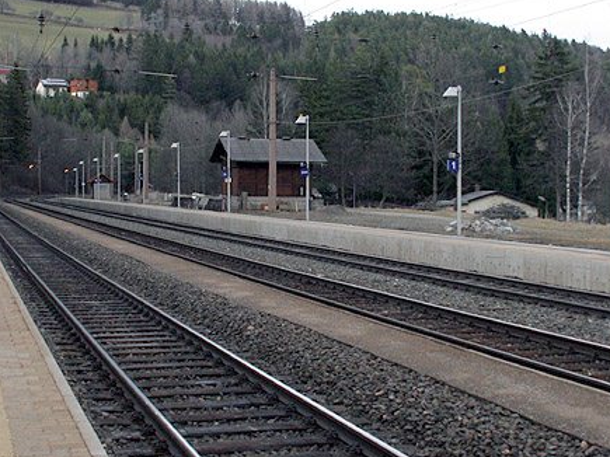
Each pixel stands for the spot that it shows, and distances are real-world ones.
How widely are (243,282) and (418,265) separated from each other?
258 inches

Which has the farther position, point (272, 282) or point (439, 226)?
point (439, 226)

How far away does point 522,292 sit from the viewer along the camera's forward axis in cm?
1964

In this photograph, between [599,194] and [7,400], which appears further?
[599,194]

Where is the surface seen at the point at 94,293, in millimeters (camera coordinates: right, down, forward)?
(-4302, 1327, 19335)

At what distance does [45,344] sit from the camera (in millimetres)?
12216

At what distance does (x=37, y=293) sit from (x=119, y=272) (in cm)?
449

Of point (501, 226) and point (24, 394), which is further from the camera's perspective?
point (501, 226)

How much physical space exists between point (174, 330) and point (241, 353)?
1966 mm

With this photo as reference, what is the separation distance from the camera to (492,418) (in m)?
8.90

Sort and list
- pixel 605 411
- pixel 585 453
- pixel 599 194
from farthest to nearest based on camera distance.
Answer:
pixel 599 194
pixel 605 411
pixel 585 453

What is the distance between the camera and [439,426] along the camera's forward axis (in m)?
8.62

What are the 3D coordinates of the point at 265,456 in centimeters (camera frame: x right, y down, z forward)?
(-31, 182, 761)

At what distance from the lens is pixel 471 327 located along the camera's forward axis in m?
14.6

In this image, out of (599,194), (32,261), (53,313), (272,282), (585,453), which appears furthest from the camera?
(599,194)

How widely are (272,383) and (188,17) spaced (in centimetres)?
5994

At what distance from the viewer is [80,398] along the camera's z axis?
32.5 ft

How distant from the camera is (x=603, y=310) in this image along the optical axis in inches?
627

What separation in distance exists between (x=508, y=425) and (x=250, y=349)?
16.7ft

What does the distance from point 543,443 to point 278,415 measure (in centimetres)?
248

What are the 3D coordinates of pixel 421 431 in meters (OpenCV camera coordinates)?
(1.04, 1.81, 8.49)

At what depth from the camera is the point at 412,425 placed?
872 cm

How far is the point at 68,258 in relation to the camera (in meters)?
27.5
